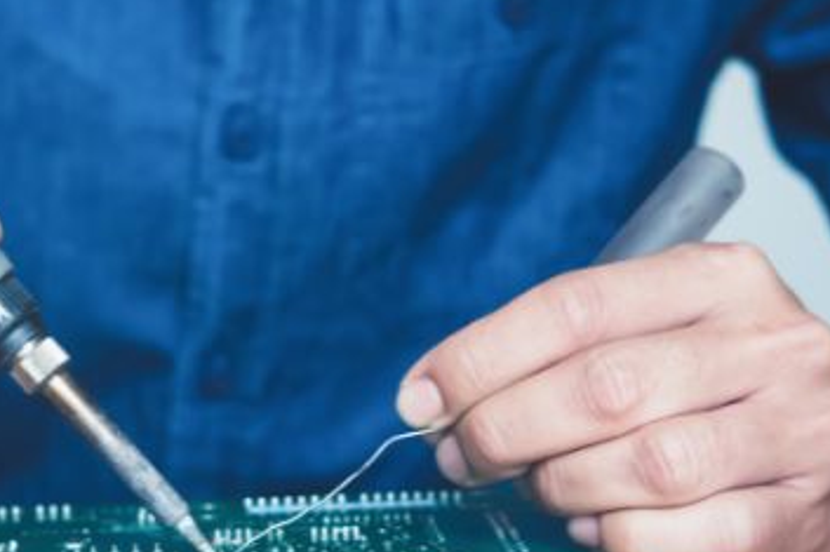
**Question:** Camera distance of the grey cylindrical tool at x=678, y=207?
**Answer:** About 54.4 centimeters.

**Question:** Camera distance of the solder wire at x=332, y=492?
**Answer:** About 55.8 centimeters.

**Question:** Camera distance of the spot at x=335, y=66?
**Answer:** About 69.5 centimeters.

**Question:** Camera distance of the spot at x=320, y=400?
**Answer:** About 72.3 centimeters.

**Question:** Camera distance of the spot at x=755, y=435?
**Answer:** About 51.6 centimeters.

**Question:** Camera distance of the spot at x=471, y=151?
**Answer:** About 71.7 centimeters.

